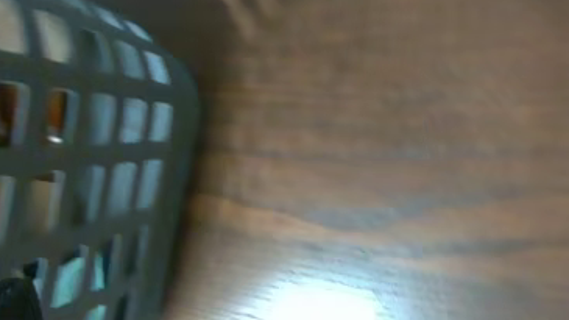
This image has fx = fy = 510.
The surface at 164,16 and the surface at 86,117 sit about 12.9 cm from each other.
When the surface at 164,16 and the surface at 47,141 are compared by camera distance, the farther is the surface at 164,16.
Looking through the camera, the surface at 470,294 is about 24.5 cm away.
The range from the camera to the surface at 166,170 is 28.1 cm.
The camera is separated from the surface at 203,231 by 31.1 cm.
